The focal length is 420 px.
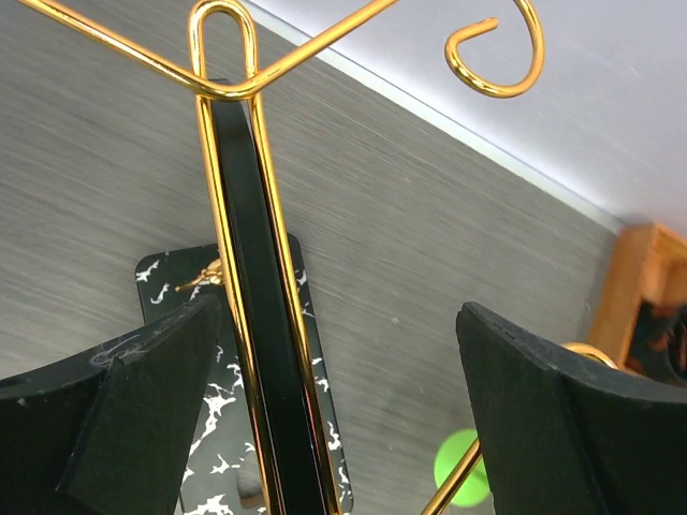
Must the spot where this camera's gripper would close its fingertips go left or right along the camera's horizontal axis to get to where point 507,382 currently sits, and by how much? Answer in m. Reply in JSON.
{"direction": "right", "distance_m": 0.043}

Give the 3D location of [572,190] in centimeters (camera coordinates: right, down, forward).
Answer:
(27.5, -8.2, 50.2)

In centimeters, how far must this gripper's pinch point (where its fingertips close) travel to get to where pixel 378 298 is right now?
27.2

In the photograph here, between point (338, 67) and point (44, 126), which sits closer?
point (44, 126)

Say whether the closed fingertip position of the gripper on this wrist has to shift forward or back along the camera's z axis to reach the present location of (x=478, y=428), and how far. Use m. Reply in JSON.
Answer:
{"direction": "back", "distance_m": 0.023}

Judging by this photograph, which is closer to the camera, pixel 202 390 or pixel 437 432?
pixel 202 390

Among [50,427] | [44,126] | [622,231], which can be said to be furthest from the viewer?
[622,231]

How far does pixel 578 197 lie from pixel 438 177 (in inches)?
7.45

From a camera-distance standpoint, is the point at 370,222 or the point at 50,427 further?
the point at 370,222

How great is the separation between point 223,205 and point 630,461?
0.125 meters

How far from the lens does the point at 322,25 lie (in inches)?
16.42

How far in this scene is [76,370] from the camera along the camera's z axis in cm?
8.1

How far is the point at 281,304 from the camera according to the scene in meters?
0.139

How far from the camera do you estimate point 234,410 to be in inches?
14.00

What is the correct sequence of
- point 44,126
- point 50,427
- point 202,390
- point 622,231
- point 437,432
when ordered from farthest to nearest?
point 622,231 > point 437,432 > point 44,126 > point 202,390 > point 50,427

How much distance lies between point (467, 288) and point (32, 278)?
0.400 m

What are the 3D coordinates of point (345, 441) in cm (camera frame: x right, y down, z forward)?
(0.1, 17.3, 39.6)

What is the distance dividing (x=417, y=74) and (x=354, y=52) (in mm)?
69

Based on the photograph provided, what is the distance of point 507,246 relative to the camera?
467 millimetres

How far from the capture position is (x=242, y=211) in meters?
0.142

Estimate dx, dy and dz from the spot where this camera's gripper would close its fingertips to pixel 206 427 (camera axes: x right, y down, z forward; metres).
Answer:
(-0.112, 0.124, 0.199)

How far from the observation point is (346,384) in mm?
401

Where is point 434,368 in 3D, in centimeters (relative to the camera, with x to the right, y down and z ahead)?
(9.2, 11.2, 42.8)

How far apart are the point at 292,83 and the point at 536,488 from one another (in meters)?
0.405

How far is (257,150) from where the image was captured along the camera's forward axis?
0.146 m

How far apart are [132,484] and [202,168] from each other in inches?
13.07

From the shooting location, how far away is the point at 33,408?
0.198ft
